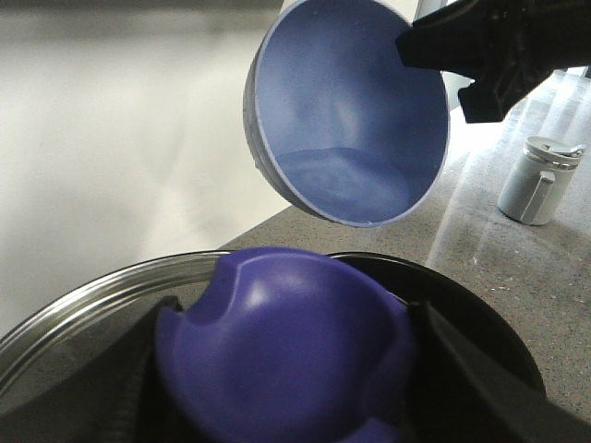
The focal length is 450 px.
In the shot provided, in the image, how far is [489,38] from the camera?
0.278m

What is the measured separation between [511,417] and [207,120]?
16.08 inches

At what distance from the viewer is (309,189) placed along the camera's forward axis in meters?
0.313

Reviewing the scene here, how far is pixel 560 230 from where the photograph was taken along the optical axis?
735 millimetres

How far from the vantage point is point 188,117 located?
1.364 feet

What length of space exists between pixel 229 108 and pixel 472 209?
1.564 ft

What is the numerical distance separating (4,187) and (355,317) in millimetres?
301

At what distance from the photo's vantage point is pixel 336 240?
1.988 ft

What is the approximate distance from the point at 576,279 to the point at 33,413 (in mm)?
701

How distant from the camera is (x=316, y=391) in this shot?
8.8cm

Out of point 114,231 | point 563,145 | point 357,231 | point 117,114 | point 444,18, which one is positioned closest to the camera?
point 444,18

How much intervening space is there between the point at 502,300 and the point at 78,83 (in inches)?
20.04

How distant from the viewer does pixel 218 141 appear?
46.5 centimetres

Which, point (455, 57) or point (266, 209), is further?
point (266, 209)

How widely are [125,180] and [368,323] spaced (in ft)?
1.100

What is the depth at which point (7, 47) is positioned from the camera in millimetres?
274

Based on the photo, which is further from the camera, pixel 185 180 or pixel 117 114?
pixel 185 180

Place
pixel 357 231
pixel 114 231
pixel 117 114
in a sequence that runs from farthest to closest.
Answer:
pixel 357 231, pixel 114 231, pixel 117 114

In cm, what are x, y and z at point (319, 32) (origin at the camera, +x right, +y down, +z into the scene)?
(1.5, -11.4, 30.7)

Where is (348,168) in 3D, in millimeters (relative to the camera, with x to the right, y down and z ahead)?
(39, -26, 338)

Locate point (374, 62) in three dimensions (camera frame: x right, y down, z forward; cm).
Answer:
(5.7, -10.2, 33.2)

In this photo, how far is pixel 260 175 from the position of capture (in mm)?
565

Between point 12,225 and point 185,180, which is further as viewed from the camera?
point 185,180
